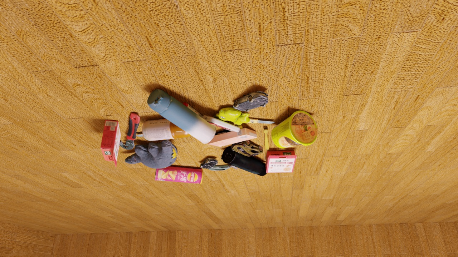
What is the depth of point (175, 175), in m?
1.448
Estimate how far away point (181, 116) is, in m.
0.922
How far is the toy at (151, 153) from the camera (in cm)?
122.3
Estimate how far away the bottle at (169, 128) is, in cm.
106.2
